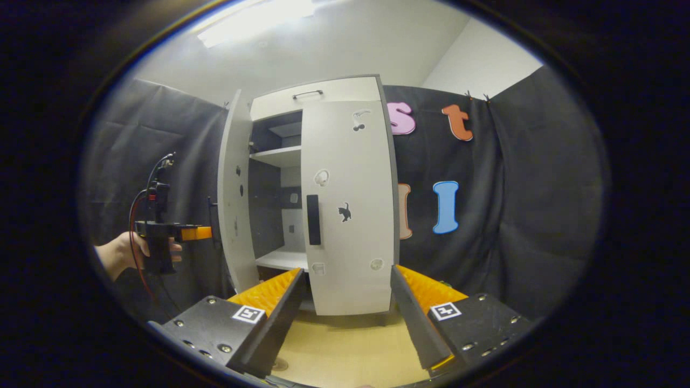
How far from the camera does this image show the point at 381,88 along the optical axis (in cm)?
49.5

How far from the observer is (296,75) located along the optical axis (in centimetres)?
160.7

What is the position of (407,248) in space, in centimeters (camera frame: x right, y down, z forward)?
(33.5, 31.2, 86.0)

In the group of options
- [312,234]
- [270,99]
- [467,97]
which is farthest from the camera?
[467,97]

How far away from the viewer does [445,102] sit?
2.613 feet

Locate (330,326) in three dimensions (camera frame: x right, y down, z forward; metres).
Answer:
(-0.060, 0.555, 0.489)

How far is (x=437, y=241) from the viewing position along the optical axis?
0.845 m

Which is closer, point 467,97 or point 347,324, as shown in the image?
point 347,324

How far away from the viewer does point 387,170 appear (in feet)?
1.598

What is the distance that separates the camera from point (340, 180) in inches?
18.23

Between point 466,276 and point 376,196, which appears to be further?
point 466,276

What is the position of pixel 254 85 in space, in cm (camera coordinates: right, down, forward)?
(-104.7, -145.0, 137.7)

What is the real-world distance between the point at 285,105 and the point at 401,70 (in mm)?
2183

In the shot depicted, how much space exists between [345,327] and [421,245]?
2.017ft

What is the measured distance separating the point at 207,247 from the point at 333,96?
1.018 metres

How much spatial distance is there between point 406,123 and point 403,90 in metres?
0.287

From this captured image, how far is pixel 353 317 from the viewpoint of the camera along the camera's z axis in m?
0.532

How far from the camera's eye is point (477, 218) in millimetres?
803

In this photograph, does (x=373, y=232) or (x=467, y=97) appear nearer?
(x=373, y=232)

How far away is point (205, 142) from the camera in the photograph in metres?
0.664

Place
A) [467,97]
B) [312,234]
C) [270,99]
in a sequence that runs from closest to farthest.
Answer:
[312,234], [270,99], [467,97]

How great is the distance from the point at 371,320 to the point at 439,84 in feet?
8.355

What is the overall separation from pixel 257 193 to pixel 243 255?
27.2 cm
